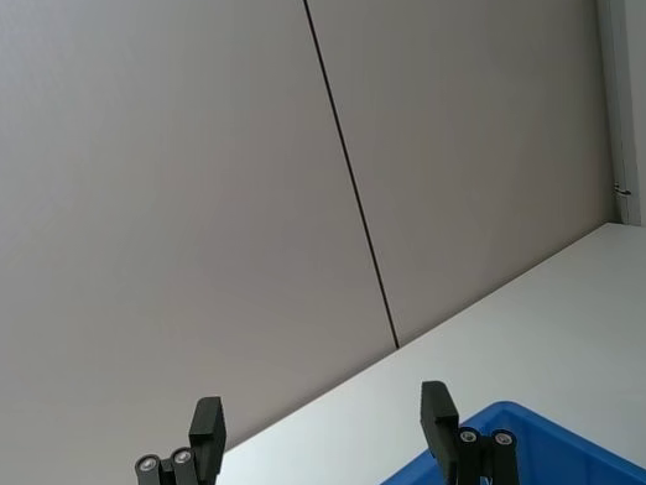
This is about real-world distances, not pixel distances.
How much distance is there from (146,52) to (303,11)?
0.544 ft

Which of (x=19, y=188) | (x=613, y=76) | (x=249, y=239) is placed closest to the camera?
(x=19, y=188)

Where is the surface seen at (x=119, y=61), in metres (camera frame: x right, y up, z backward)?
(-0.177, 0.157, -0.415)

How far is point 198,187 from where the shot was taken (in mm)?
464

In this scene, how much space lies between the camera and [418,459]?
1.122 ft

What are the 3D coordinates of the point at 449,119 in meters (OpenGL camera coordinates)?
(0.155, 0.151, -0.602)

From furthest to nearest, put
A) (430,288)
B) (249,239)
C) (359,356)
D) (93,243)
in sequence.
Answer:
(430,288), (359,356), (249,239), (93,243)

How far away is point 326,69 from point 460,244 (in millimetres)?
286

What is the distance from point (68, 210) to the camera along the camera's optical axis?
41.1 centimetres

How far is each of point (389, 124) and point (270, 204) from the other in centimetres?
17.2

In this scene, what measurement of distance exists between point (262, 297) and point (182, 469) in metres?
0.365

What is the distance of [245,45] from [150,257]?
22.4 cm

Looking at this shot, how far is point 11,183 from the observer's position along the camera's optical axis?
387mm

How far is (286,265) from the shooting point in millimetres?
523

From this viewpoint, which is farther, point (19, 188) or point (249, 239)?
point (249, 239)

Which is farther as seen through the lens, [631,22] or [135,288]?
[631,22]

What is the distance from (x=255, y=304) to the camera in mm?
512

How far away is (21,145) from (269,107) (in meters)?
0.224

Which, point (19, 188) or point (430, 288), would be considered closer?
point (19, 188)

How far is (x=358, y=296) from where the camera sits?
1.888 feet

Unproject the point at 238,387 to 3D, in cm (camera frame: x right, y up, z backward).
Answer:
(-9.0, -15.5, -51.6)

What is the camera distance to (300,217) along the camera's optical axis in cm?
52.2

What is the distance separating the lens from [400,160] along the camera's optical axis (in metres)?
0.576
